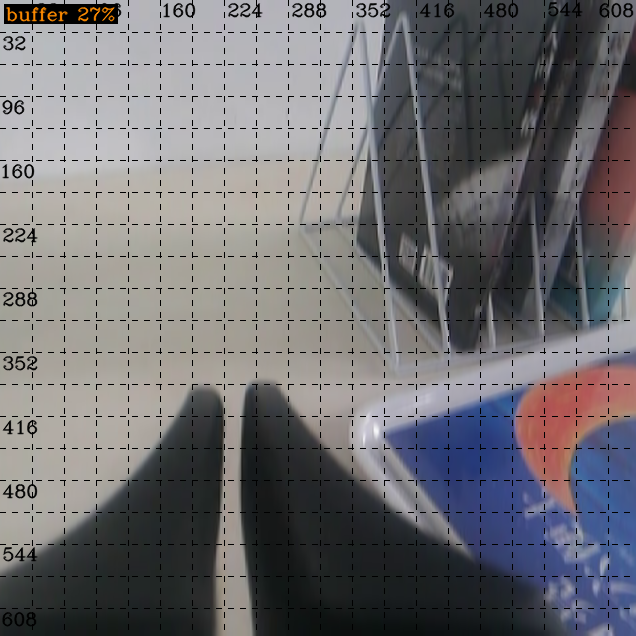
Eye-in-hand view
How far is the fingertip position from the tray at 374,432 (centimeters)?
~25.8 cm.
